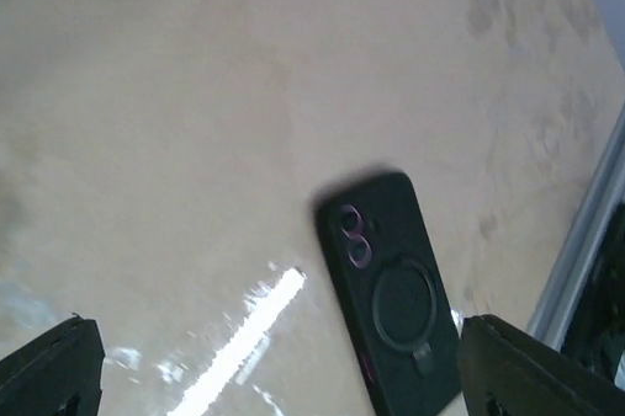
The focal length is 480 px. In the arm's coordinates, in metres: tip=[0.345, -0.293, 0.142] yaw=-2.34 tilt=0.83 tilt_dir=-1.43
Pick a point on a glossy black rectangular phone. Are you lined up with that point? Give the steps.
Glossy black rectangular phone: at (374, 239)
Where the gripper would land if it went straight down: (109, 301)
Error right in the image ≈ 0.143 m
Error up in the image ≈ 0.028 m
Image right, in the arm's axes = (cos(yaw), sin(yaw)) = (cos(-2.34), sin(-2.34)) = (-0.696, -0.718)
Image up, in the arm's axes = (-sin(yaw), cos(yaw)) = (0.718, -0.696)
Move = error right × image right + error up × image up = 0.143 × (-0.696, -0.718) + 0.028 × (0.718, -0.696) = (-0.079, -0.122) m
Target = tip + move = (0.345, -0.293) + (-0.079, -0.122) = (0.266, -0.415) m
Length of the move = √((-0.079)² + (-0.122)²) = 0.145 m
Lined up (within 0.02 m)? 0.145 ≥ 0.02, so no
